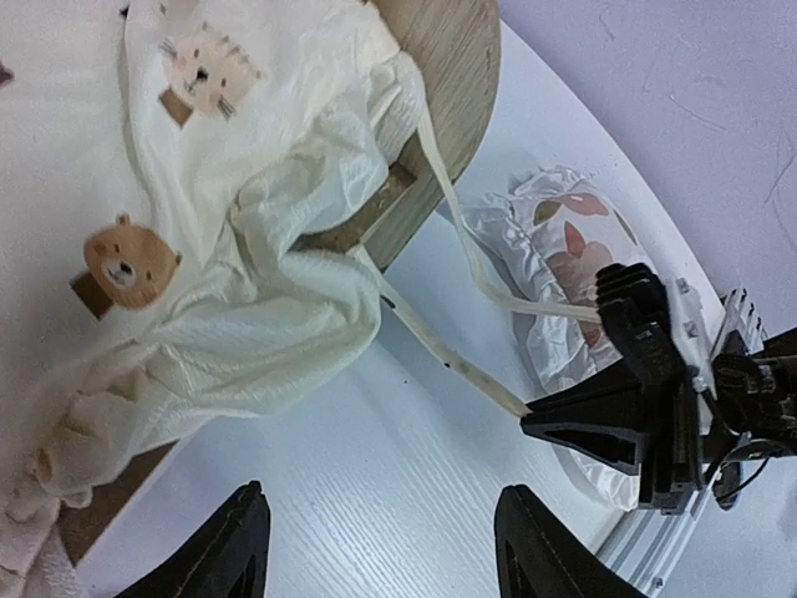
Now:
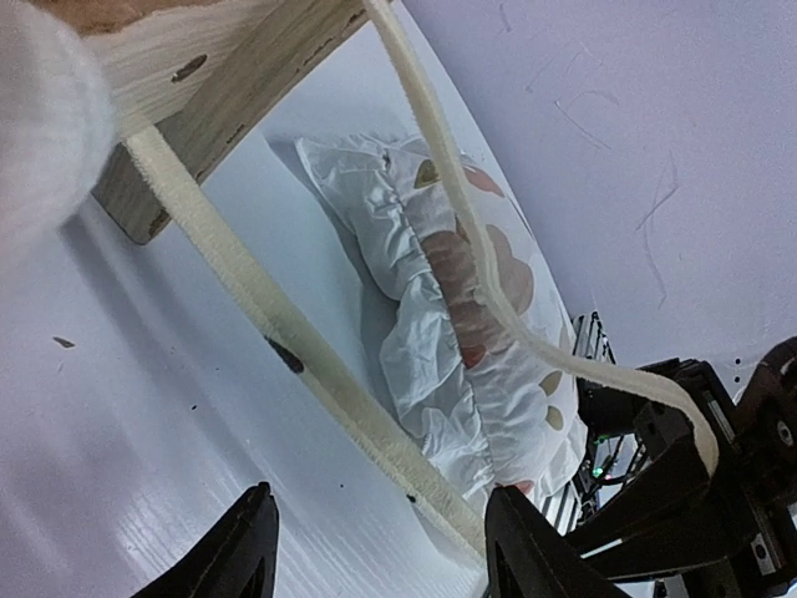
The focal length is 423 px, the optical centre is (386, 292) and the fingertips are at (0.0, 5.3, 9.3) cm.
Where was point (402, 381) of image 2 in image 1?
[542, 360]
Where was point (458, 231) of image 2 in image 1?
[569, 250]
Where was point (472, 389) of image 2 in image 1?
[594, 362]
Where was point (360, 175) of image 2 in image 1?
[497, 222]
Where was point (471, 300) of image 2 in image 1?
[585, 298]
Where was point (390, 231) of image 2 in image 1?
[524, 256]
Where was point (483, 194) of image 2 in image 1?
[587, 218]
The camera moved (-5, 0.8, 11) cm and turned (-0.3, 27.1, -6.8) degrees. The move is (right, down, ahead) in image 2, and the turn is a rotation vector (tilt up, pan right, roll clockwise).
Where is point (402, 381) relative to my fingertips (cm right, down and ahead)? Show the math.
In image 1: (542, 360)
Lens distortion: too large to triangulate
Estimated depth ≈ 22.7 cm
Right of the camera = (x - centre x) × depth / focal length = (402 - 386) × 22.7 / 423 = 0.9 cm
Down from the camera = (y - centre y) × depth / focal length = (381 - 292) × 22.7 / 423 = 4.8 cm
Offset = (right, down, depth) - fingertips = (0.9, 4.8, 22.7) - (0.0, 5.3, 9.3) = (0.9, -0.5, 13.4) cm
Between the fingers? no
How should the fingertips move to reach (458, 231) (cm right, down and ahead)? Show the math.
In image 1: (569, 250)
Lens distortion: too large to triangulate
Estimated depth ≈ 23.1 cm
Right of the camera = (x - centre x) × depth / focal length = (458 - 386) × 23.1 / 423 = 3.9 cm
Down from the camera = (y - centre y) × depth / focal length = (231 - 292) × 23.1 / 423 = -3.3 cm
Offset = (right, down, depth) - fingertips = (3.9, -3.3, 23.1) - (0.0, 5.3, 9.3) = (3.9, -8.6, 13.8) cm
Between the fingers? no
